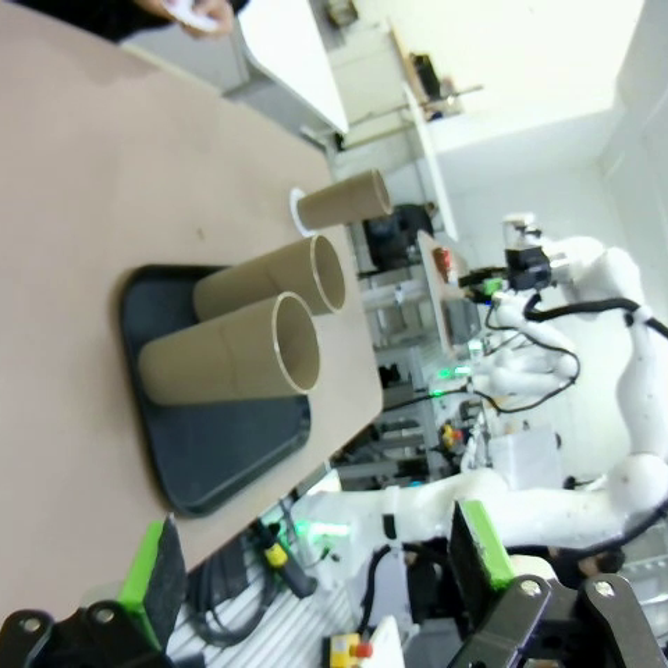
**Question:** Would the tan cup near x=256, y=351 go between two walls 0.1 m apart? Reply YES or NO.
**Answer:** YES

**Question:** Sanity check: how long is the tan cup near x=256, y=351 really? No need to be exact. Use a full sentence.
**Answer:** End to end, the tan cup near x=256, y=351 spans about 0.17 m.

**Question:** Camera distance of the tan cup near x=256, y=351? No need to be exact. Use a full sentence.
**Answer:** The distance between the lens and the tan cup near x=256, y=351 is 0.39 m.

